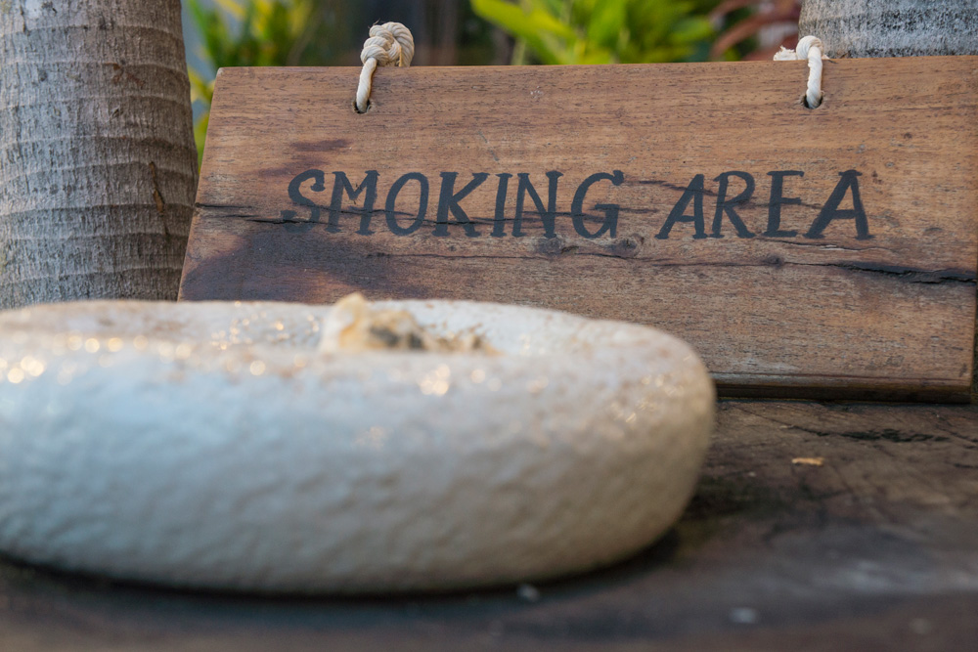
* **closer: pixel 206,328 or pixel 102,162:** Pixel 206,328
* **camera depth of the white rope at pixel 383,55:** 48 centimetres
* **pixel 751,227 z distance from camera:** 44 centimetres
* **measured depth of pixel 959,200:** 43 centimetres
* **straight-line distance the white rope at pixel 383,55 to pixel 751,227:** 16 centimetres
